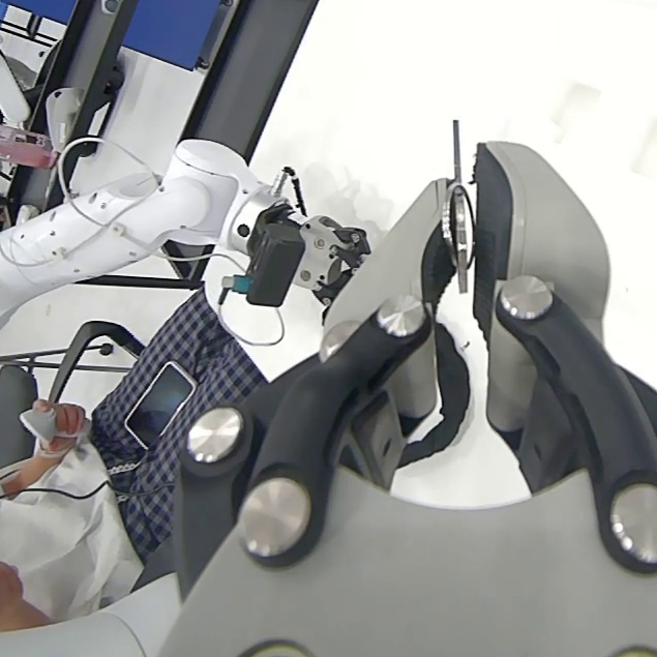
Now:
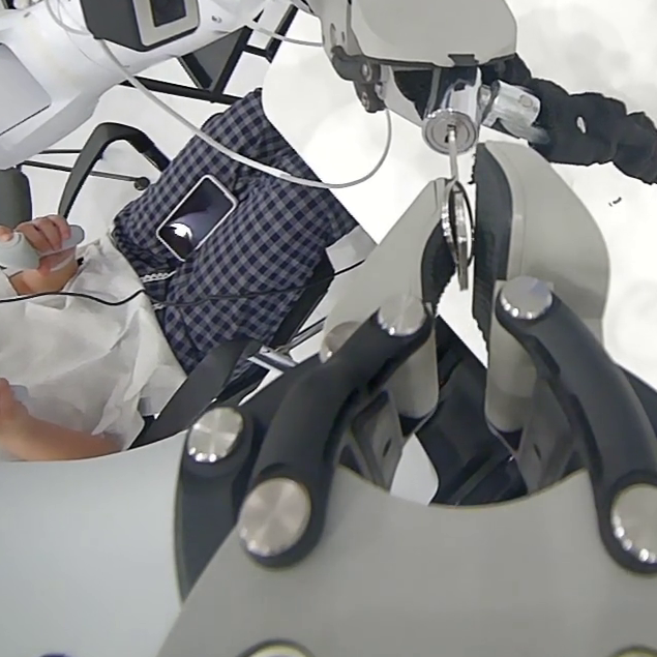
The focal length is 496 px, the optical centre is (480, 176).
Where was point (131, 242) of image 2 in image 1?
[104, 435]
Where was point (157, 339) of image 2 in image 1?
[119, 533]
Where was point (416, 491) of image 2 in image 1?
out of view
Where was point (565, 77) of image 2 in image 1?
hidden
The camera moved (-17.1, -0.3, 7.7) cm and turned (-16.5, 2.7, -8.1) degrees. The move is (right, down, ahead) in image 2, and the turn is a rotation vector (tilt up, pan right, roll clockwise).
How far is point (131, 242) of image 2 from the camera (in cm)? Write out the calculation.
Match in image 1: (104, 435)
Lens distortion: too large to triangulate
Depth ~ 87.1 cm
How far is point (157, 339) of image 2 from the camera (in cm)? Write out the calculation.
Match in image 1: (119, 533)
Lens distortion: too large to triangulate
Depth ~ 76.6 cm
